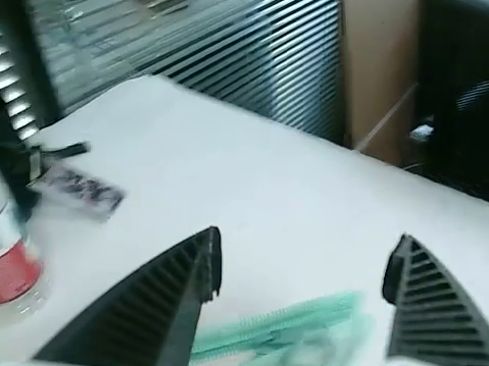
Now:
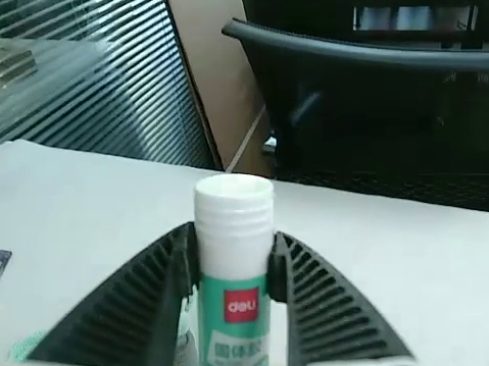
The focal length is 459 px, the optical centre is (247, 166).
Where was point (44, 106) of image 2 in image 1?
[188, 45]
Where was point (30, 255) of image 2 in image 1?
[144, 200]
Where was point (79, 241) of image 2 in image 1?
[194, 198]
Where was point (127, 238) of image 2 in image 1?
[244, 208]
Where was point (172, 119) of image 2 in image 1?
[310, 82]
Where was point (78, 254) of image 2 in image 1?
[191, 212]
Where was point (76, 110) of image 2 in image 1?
[217, 55]
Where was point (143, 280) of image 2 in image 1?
on the gripper
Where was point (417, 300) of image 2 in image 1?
out of view
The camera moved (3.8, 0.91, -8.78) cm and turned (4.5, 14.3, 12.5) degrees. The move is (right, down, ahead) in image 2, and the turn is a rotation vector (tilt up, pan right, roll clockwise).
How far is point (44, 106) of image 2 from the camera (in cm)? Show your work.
Same point in image 1: (188, 45)
Lens distortion: small
Corrected for the turn = (188, 45) rotated by (-4.5, -14.3, -12.5) degrees = (45, 105)
Disparity in x = 45 − 44 = 1 px, too small to triangulate
Estimated depth ≈ 94.2 cm
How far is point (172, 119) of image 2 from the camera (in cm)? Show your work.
Same point in image 1: (310, 82)
Lens distortion: small
Corrected for the turn = (310, 82) rotated by (-4.5, -14.3, -12.5) degrees = (180, 120)
Disparity in x = 180 − 172 = 8 px, too small to triangulate
Estimated depth ≈ 137.2 cm
